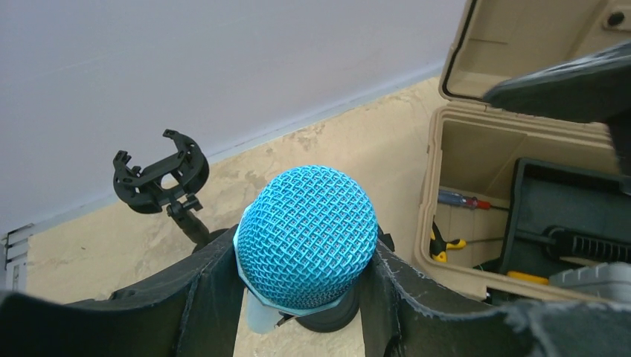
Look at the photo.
Range to the spot at pixel (114,109) (m)?
0.490m

Quick one: depth of the spot at pixel (585,74) (m)?
0.122m

What is the depth value of the spot at pixel (551,288) (m)?
0.293m

Which one is farther, camera-wise: the spot at pixel (408,114) or the spot at pixel (230,95)?
the spot at pixel (408,114)

quick q: the spot at pixel (516,21) farther from cam than the spot at pixel (348,72)?
no

What is the direct line distance between the spot at pixel (348,72) and the spot at pixel (585,74) (m)?
0.552m

